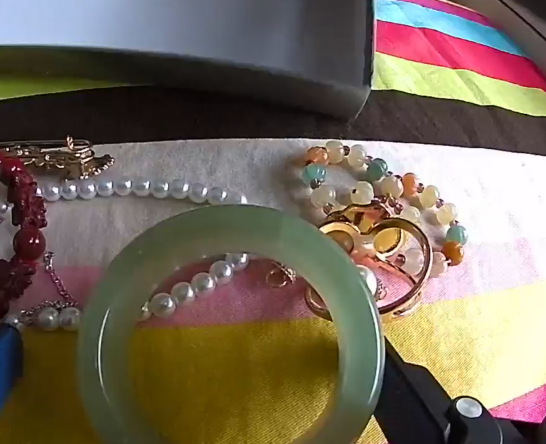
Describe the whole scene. Several pieces of jewellery lie on a brightly striped cloth, including a smooth round bangle, a string of pearl-like beads, a multicoloured beaded strand, some gold-coloured rings and a dark red beaded piece. A dark grey box-like object sits behind them, and part of a black device shows at the lower right.
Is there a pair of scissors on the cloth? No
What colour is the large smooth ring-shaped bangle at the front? Pale green
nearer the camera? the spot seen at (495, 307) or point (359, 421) Point (359, 421).
